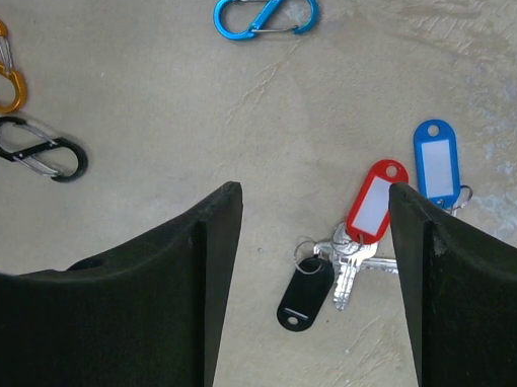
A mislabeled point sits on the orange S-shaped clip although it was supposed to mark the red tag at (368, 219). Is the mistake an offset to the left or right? Left.
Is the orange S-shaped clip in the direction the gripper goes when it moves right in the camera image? No.
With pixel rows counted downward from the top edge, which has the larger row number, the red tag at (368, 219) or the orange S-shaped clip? The red tag.
